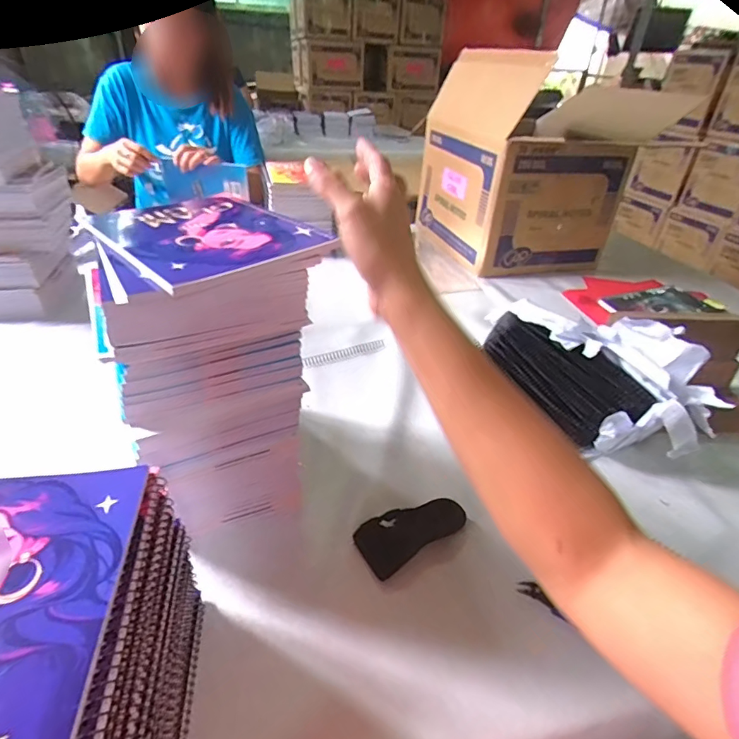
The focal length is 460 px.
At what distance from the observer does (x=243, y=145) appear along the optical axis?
125.0 centimetres

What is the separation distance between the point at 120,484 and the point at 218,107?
117.7 cm

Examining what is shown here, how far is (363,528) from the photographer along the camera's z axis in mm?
480

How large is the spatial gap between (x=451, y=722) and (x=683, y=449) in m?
0.415

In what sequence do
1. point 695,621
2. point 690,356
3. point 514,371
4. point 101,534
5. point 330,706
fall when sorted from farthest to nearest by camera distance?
1. point 514,371
2. point 690,356
3. point 330,706
4. point 101,534
5. point 695,621

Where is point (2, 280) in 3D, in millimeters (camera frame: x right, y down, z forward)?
(-613, -148, 770)

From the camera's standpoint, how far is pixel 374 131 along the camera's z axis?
2.477 metres

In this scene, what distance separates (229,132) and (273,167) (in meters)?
0.283

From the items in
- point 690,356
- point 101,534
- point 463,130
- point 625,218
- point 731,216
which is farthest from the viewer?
point 625,218

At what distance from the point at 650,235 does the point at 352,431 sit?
1975 millimetres

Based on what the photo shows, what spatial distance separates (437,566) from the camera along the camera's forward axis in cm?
45.9

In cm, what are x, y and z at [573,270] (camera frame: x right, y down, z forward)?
(48.6, -23.5, 109.4)

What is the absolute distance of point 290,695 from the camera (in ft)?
1.198

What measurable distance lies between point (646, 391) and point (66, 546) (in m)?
0.620

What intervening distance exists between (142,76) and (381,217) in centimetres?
118.2

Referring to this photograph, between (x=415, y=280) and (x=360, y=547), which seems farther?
(x=360, y=547)

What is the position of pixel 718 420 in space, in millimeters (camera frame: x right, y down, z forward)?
(489, 72, 645)

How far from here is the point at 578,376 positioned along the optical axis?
645mm

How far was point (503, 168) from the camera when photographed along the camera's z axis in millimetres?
913

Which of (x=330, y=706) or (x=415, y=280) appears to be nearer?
(x=415, y=280)

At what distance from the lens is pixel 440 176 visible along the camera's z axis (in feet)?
3.754

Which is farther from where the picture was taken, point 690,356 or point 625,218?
point 625,218

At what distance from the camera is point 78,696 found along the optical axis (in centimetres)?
20.1
